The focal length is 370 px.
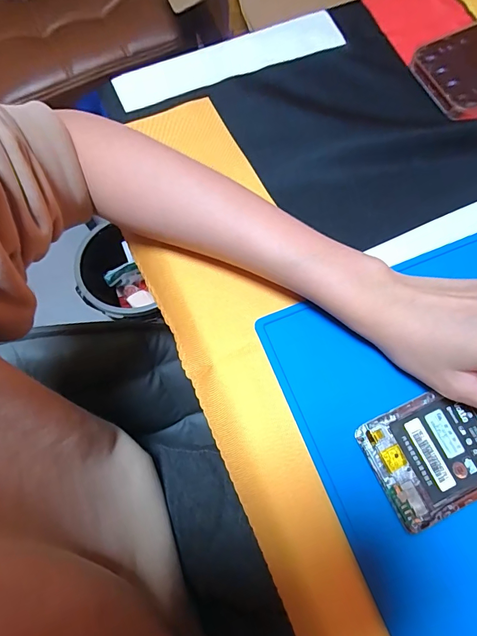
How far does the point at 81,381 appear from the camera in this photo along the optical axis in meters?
0.457

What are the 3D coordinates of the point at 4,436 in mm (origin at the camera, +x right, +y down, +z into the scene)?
(-161, 85, 266)

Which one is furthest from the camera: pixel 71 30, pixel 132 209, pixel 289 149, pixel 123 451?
pixel 71 30

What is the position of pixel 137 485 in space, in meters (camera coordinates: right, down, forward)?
(-0.100, 0.170, 0.363)

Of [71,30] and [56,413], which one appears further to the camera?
[71,30]

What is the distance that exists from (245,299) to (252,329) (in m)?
0.023

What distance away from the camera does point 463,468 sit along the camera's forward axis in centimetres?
20.8

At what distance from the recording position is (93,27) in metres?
0.956

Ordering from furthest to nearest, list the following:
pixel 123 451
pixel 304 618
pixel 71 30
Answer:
pixel 71 30 > pixel 123 451 > pixel 304 618

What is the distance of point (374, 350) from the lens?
0.242m

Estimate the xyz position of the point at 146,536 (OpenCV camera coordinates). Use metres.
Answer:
(-0.090, 0.216, 0.347)

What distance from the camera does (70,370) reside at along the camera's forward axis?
17.83 inches

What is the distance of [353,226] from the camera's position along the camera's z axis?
0.288m

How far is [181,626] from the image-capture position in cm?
31.9

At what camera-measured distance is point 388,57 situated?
366mm

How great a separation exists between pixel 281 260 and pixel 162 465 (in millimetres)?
282

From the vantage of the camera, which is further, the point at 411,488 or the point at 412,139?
the point at 412,139

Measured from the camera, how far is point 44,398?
27.0cm

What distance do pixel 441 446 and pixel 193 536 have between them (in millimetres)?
252

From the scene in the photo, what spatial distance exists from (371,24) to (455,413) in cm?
36.6

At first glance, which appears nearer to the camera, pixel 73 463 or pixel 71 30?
pixel 73 463

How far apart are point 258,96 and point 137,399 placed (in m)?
0.361

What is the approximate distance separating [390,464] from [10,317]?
0.832ft
